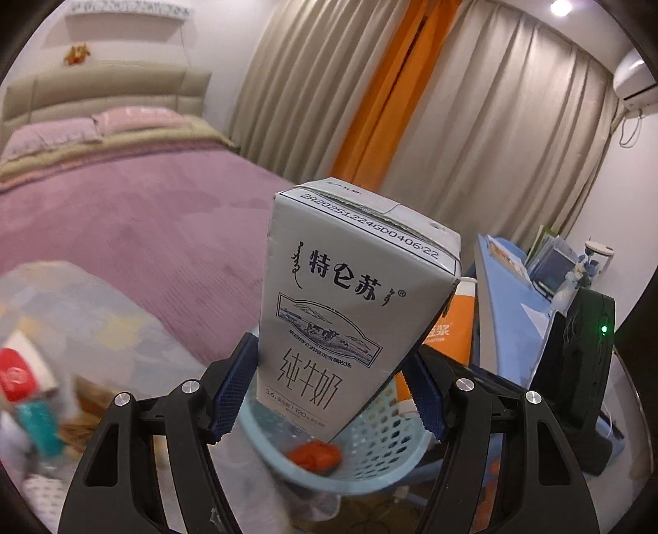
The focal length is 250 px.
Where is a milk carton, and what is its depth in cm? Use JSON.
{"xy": [362, 273], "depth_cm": 6.8}
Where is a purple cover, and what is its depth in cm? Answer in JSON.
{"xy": [172, 229], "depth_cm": 65.5}
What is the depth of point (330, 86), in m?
1.564
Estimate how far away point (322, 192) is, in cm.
7.6
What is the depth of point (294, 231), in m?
0.072
